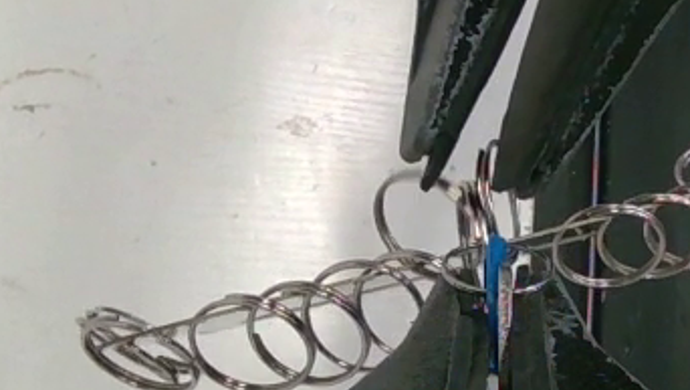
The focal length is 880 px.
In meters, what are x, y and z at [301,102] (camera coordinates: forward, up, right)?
(0.425, 0.044, -0.019)

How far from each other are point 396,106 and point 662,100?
13.9 centimetres

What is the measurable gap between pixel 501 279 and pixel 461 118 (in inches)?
1.06

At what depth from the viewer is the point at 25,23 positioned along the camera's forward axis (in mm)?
428

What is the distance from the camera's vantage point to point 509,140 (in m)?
0.153

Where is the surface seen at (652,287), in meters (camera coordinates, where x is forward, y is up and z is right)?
(0.416, -0.046, 0.152)

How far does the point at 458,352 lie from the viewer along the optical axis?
10.2 cm

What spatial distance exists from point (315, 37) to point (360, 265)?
112 mm

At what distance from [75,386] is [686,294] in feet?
0.928

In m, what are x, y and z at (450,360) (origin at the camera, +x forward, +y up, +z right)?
(0.098, -0.019, 0.012)

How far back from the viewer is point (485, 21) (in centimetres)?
13.0

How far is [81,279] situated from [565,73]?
0.312 metres

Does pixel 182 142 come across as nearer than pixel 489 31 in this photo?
No

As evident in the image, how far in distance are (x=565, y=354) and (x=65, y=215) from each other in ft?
1.135

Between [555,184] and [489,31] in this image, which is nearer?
[489,31]

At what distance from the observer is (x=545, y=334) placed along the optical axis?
10.5cm

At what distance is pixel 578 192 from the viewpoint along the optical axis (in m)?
0.426

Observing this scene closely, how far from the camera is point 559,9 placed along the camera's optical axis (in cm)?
14.8

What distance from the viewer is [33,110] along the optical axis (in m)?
0.421

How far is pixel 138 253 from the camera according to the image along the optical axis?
0.411 meters
